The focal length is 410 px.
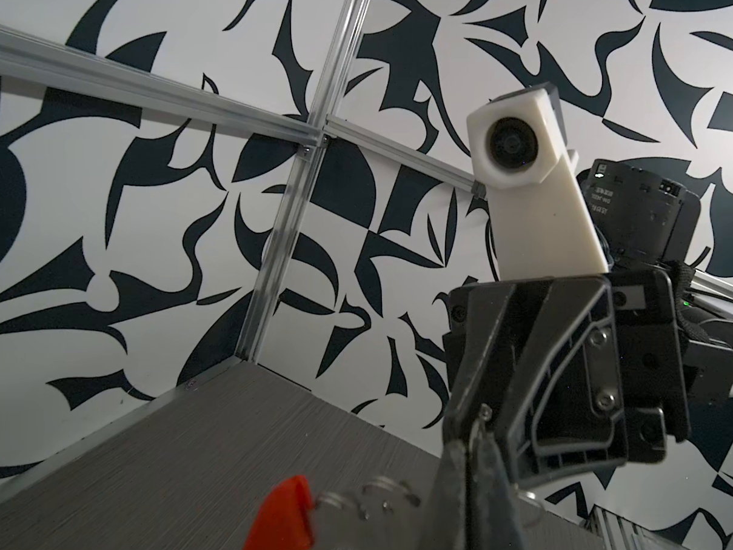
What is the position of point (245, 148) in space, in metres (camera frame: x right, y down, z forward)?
(-0.175, -0.184, 0.671)

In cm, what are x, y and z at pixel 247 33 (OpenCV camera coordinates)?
(-15.1, -30.2, 57.0)

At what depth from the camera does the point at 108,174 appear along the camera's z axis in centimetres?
50.9

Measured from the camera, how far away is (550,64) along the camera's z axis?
0.627m

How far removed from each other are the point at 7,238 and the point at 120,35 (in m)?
0.202

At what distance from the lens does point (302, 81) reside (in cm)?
71.1

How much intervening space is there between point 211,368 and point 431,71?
636 millimetres

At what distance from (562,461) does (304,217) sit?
0.756 metres

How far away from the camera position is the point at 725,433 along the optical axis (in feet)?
2.027

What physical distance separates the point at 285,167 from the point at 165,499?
0.481 meters

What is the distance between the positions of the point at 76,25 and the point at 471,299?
440 mm

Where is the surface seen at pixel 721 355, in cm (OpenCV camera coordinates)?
(21.3, 4.8, 20.7)

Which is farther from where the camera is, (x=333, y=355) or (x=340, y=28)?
(x=333, y=355)

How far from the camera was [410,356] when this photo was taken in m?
0.807

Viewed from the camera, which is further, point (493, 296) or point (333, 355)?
point (333, 355)

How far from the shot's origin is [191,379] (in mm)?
794

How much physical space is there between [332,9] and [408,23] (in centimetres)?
13.2

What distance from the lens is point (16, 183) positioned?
44.2 cm

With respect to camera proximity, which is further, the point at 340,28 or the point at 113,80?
the point at 340,28

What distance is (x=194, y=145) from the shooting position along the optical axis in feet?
1.924

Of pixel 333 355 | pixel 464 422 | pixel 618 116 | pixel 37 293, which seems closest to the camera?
pixel 464 422

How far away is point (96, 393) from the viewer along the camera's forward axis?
63.1cm

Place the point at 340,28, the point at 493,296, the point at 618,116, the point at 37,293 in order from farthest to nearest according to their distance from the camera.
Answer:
the point at 340,28
the point at 618,116
the point at 37,293
the point at 493,296
